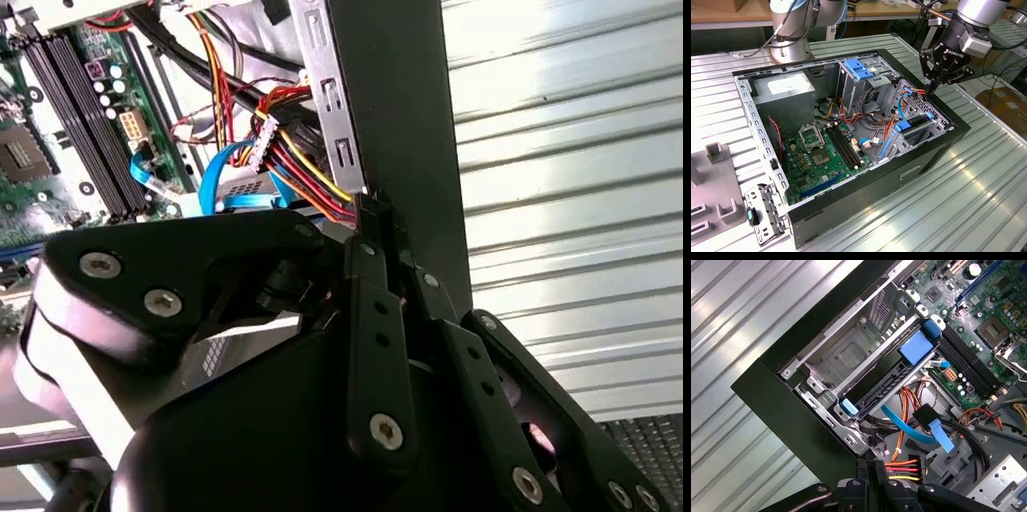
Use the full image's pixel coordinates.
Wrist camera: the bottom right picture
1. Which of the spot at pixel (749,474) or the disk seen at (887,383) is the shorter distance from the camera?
disk seen at (887,383)
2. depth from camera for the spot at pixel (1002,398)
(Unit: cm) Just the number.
35.2
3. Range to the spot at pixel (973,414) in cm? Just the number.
34.5
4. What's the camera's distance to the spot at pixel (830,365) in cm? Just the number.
34.8
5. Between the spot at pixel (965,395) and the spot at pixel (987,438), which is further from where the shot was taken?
spot at pixel (965,395)
